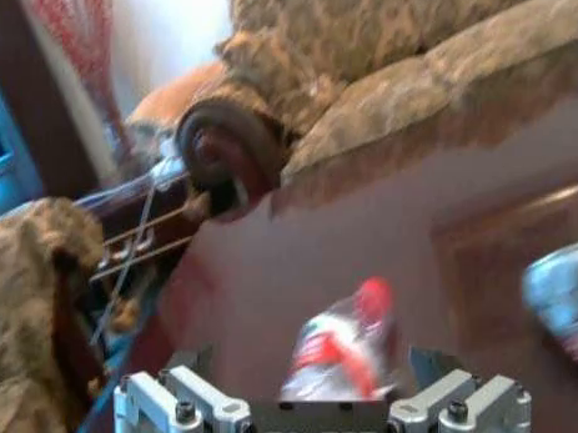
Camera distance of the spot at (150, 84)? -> 2.19 m
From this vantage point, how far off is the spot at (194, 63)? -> 2.11 m
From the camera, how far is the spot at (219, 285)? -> 0.61 m
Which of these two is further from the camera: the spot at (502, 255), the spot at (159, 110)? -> the spot at (159, 110)
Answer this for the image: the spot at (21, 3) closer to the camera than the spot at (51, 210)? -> nope
